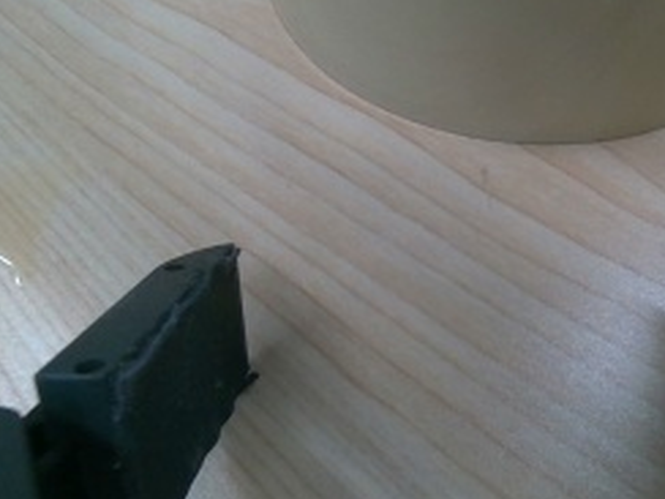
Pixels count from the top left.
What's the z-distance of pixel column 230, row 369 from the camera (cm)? 8.3 cm
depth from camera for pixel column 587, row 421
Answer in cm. 9.2 cm
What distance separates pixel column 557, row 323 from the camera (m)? 0.100 m
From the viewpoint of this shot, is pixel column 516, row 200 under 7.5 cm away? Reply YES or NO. NO
